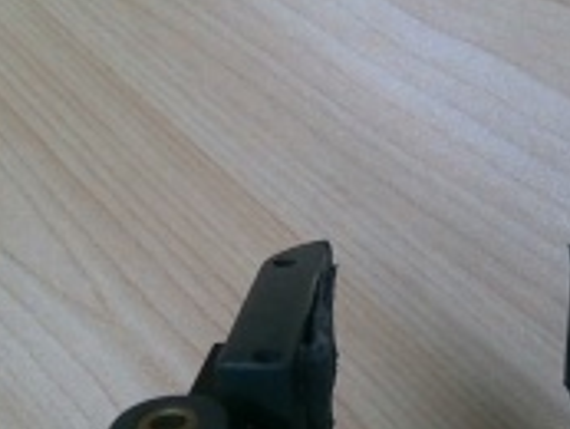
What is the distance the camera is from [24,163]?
0.167m

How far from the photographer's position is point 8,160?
0.169 m

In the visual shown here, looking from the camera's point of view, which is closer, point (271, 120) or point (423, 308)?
point (423, 308)

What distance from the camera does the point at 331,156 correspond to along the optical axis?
0.149 metres

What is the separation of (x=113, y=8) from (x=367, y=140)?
72 millimetres

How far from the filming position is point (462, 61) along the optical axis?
0.150 metres

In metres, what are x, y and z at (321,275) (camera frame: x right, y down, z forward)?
(0.005, 0.008, 0.094)

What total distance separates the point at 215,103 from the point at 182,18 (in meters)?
0.025

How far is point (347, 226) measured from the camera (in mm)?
143

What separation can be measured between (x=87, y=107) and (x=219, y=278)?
2.09 inches

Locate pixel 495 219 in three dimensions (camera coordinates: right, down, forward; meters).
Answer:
(0.041, 0.001, 0.136)

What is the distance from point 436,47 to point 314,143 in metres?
0.034

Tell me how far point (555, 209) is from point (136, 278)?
85mm

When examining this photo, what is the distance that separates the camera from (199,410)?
72mm

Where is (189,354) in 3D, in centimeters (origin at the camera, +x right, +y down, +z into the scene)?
(-1.8, 2.7, 14.1)

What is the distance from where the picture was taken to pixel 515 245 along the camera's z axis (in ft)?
0.436

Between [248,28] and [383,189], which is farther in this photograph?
[248,28]

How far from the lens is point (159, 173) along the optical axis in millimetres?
158

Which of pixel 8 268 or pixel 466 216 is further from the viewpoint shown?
pixel 8 268

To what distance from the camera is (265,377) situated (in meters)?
0.072

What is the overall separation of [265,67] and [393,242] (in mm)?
51
